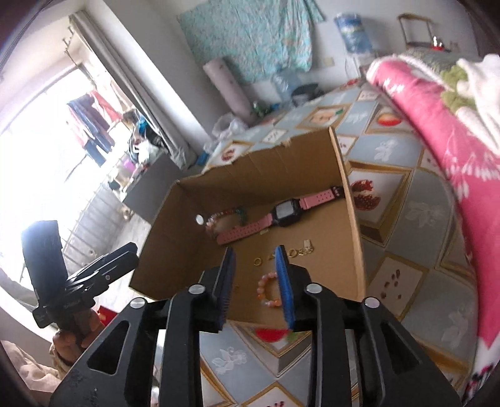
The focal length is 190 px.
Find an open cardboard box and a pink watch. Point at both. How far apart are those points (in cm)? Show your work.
Open cardboard box: pixel (259, 169), depth: about 28.6 cm
Pink watch: pixel (281, 216), depth: about 28.8 cm
Difference in the image plane: about 7.8 cm
Depth difference = 28.8 - 28.6 = 0.2 cm
Distance = sqrt(difference in the image plane^2 + depth difference^2) = sqrt(7.8^2 + 0.2^2) = 7.8 cm
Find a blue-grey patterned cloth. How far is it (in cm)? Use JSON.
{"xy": [406, 225], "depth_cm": 18.3}
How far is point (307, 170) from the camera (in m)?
0.27
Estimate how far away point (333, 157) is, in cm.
24.4
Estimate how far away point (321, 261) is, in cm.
22.9
